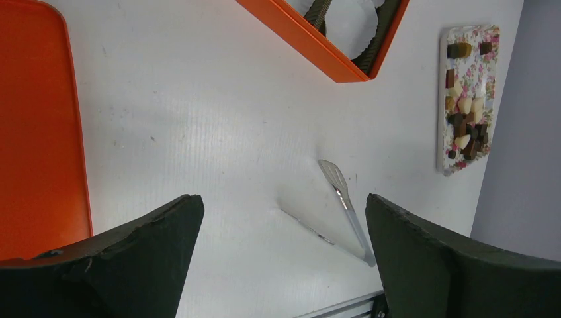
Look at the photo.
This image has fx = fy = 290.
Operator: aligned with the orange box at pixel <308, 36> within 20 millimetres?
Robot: no
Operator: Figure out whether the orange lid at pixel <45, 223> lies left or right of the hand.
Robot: left
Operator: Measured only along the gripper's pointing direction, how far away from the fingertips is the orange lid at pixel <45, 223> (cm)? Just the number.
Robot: 4
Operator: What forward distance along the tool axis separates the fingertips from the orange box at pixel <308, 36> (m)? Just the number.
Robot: 0.23
